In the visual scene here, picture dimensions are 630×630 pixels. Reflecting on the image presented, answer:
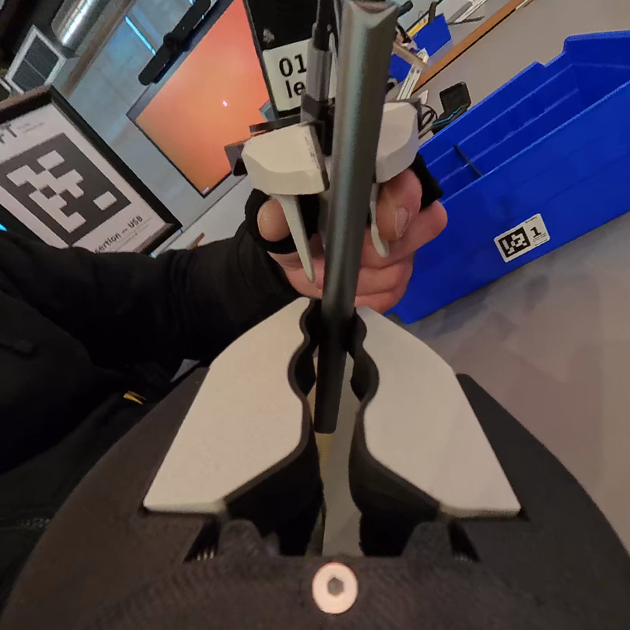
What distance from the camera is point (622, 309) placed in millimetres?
243

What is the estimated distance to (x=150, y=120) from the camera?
3773 millimetres

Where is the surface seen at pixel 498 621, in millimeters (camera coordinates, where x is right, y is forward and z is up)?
(23, 43, -39)

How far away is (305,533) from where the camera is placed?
27.8 centimetres

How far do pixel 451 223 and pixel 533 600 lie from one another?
0.307 m

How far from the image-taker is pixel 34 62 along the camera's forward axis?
13.529ft

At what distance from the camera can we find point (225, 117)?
3.624 m

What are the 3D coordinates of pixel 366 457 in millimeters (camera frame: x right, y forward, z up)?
(10, 70, -28)

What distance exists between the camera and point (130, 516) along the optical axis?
61mm

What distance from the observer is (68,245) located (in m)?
0.683

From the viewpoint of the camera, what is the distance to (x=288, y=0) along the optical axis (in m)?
0.191

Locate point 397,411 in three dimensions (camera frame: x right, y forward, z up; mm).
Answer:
(19, 80, -22)

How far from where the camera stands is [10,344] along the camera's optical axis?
0.964 ft

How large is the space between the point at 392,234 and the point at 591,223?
0.869 ft

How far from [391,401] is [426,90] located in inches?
62.49

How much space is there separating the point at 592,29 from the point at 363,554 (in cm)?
96.4

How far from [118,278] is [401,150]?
1.230ft

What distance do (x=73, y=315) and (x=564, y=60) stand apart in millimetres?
581
